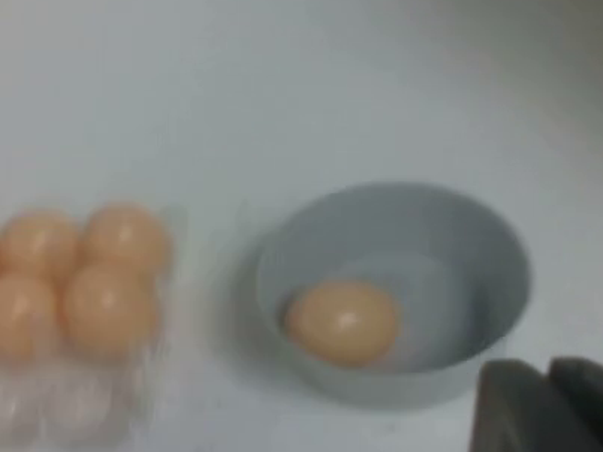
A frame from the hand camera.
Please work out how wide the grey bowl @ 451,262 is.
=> about 0.122 m
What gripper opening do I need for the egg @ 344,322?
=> about 0.046 m
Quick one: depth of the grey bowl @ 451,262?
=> about 0.445 m
